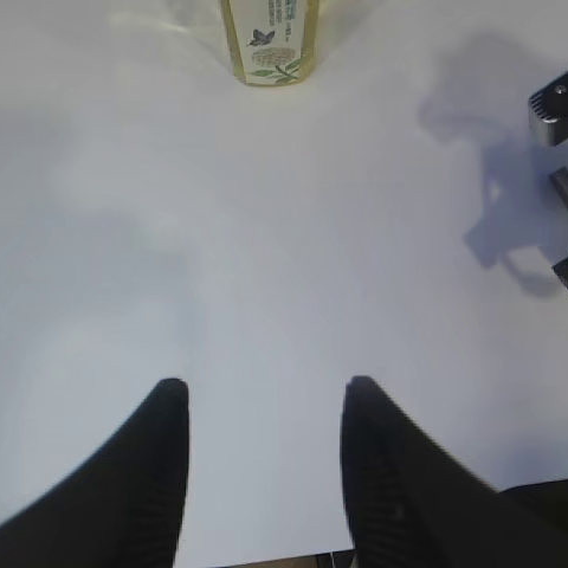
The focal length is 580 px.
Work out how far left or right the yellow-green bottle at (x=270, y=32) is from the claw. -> Around 0.6 centimeters right.
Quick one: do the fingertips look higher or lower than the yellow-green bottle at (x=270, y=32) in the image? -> In the image, the fingertips appear lower than the yellow-green bottle at (x=270, y=32).
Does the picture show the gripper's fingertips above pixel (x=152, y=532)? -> Yes.
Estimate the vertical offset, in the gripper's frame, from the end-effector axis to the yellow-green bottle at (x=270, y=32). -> Shift 7.7 centimeters up.
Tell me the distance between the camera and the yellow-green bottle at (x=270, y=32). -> Its depth is about 35.4 centimeters.
